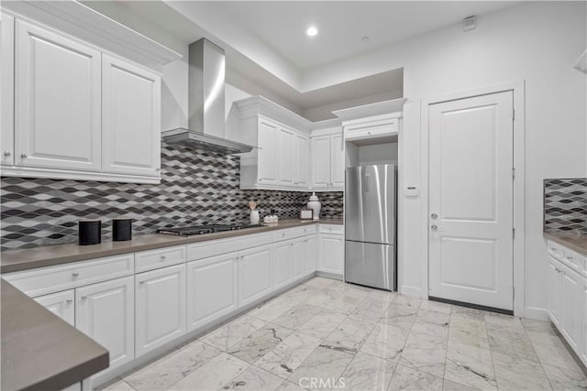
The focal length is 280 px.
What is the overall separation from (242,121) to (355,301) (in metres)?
2.70

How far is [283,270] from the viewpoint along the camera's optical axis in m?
3.58

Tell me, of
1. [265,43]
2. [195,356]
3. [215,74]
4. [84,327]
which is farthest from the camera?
[265,43]

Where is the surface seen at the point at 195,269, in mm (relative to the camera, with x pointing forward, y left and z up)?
(2410, 837, -637)

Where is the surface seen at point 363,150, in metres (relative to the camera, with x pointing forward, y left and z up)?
(4.53, -1.13, 0.72)

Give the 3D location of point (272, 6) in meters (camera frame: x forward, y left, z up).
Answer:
(3.01, 0.22, 2.02)

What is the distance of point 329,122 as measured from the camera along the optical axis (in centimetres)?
450

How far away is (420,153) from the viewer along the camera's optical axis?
3.48 metres

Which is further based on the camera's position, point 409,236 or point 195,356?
point 409,236

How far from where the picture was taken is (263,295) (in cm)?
321

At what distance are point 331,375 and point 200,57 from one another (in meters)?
3.16

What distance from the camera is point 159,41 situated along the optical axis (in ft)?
9.13

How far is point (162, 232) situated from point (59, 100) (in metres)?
1.28

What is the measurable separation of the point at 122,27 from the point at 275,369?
271 centimetres

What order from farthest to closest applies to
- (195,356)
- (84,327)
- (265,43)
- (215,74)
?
(265,43)
(215,74)
(195,356)
(84,327)

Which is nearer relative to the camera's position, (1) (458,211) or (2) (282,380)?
(2) (282,380)

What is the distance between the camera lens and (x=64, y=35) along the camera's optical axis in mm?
1859

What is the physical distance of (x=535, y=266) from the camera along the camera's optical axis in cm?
288

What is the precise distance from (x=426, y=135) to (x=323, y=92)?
71.3 inches

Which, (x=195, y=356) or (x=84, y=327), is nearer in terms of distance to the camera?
(x=84, y=327)

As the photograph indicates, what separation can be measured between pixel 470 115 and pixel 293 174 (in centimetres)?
237

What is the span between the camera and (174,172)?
114 inches

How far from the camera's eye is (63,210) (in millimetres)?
2135
